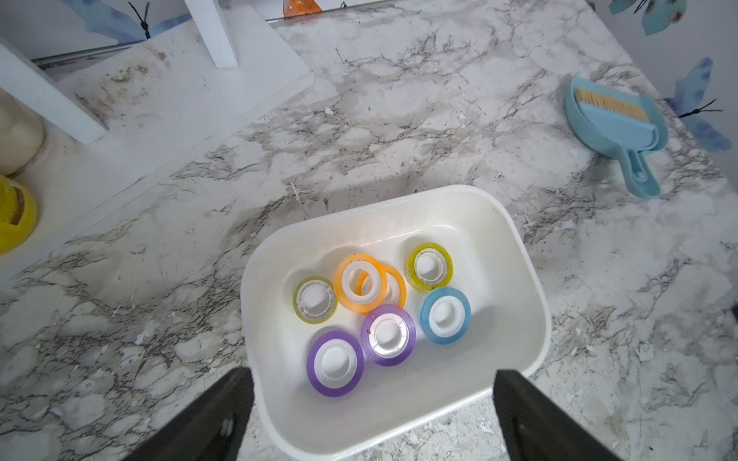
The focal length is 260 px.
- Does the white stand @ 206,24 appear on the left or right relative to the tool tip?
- Going by the photo, left.
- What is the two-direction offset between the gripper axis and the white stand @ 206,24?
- Move 16 cm to the left and 15 cm up.
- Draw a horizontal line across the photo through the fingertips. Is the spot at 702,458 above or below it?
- In the photo, the spot at 702,458 is below the fingertips.
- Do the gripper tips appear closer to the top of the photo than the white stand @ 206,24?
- No.
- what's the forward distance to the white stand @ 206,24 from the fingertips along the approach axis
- That'd be 25 cm.
